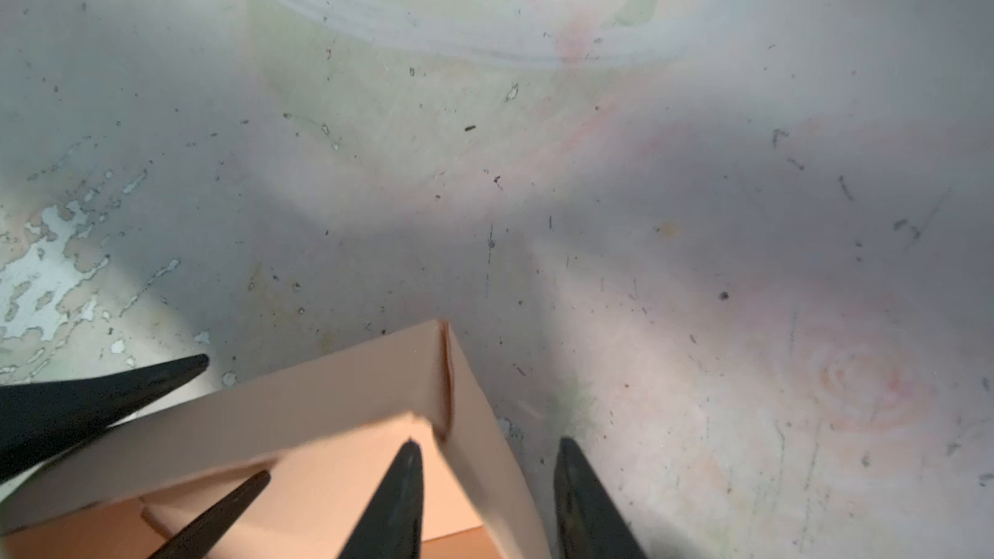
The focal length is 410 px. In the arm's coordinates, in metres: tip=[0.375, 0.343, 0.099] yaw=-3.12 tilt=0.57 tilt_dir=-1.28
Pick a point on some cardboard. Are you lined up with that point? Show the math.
Cardboard: at (99, 490)
Going straight down, the gripper lands at: (512, 367)
Error right in the picture ≈ -0.111 m
Error up in the picture ≈ -0.018 m
Picture right, in the arm's axes = (cos(yaw), sin(yaw)) = (cos(-3.12), sin(-3.12)) = (-1.000, -0.022)
Picture up, in the arm's axes = (-sin(yaw), cos(yaw)) = (0.022, -1.000)
Move = error right * picture right + error up * picture up = -0.111 * (-1.000, -0.022) + (-0.018) * (0.022, -1.000) = (0.111, 0.020) m
New position = tip + move = (0.375, 0.343) + (0.111, 0.020) = (0.486, 0.363) m
Length of the move = sqrt(0.111^2 + 0.020^2) = 0.113 m
Lined up (within 0.02 m)? 0.113 >= 0.02, so no
